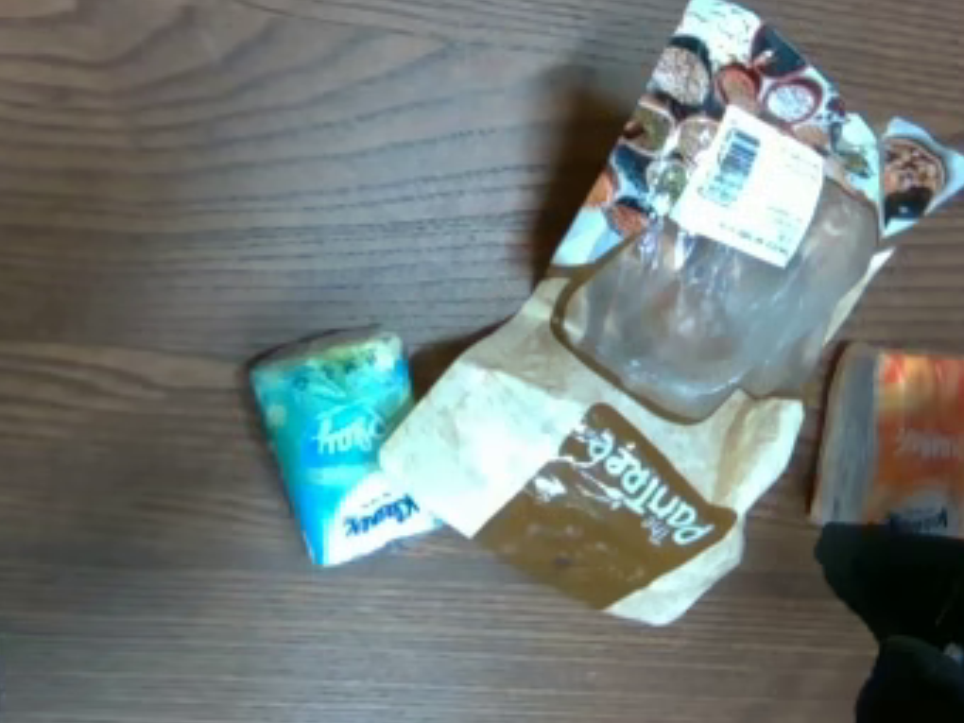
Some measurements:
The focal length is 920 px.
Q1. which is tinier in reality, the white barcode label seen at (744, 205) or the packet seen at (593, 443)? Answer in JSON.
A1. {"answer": "white barcode label"}

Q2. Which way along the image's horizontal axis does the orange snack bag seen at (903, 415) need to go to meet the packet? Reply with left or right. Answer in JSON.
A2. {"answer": "left"}

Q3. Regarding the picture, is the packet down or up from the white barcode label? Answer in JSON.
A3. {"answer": "down"}

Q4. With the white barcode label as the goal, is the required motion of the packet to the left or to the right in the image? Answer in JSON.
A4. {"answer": "right"}

